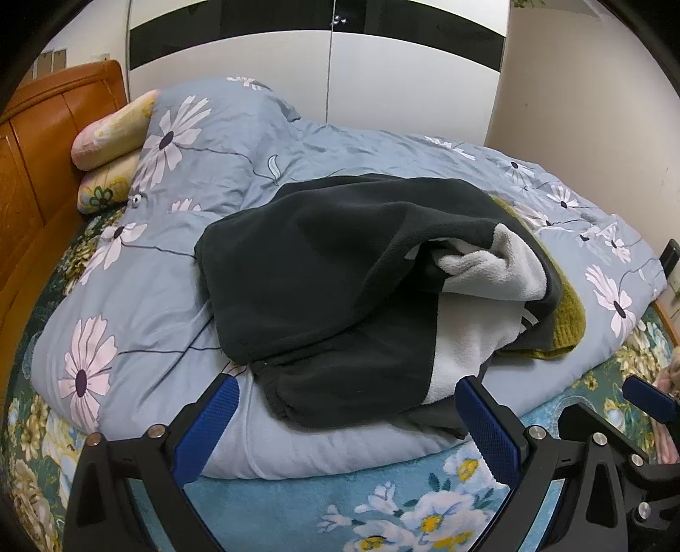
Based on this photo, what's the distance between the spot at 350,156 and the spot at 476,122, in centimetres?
110.1 cm
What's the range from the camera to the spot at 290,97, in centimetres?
95.6 cm
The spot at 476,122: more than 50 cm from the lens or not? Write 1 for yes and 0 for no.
1
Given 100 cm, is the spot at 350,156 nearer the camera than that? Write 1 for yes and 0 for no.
1
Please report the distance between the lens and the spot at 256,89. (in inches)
20.2 in
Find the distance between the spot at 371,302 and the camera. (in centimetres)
20.8 cm
